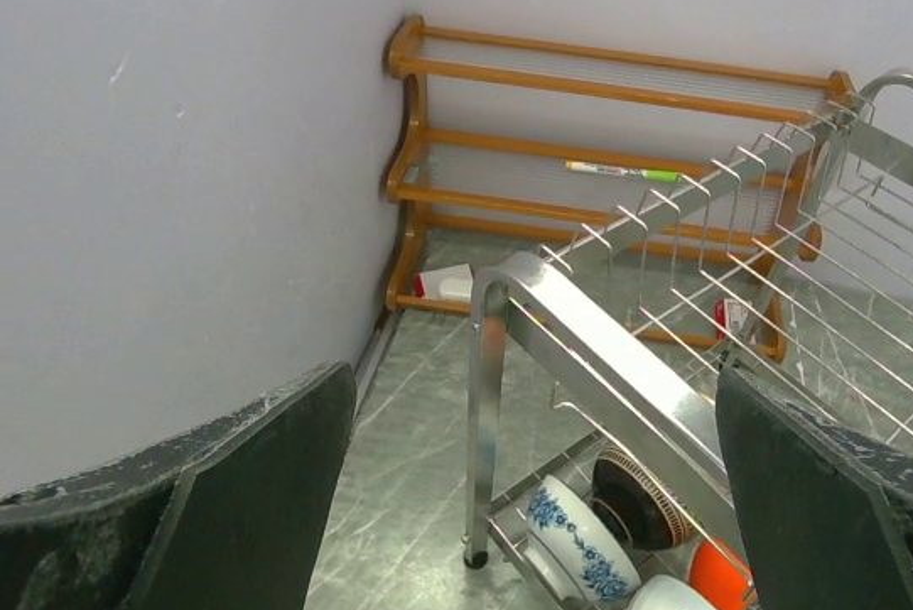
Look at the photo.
side offset from the jaws to the white bowl at column 571, row 551: 0.023 m right
sensor-to-white bowl at column 571, row 551 distance: 0.507 m
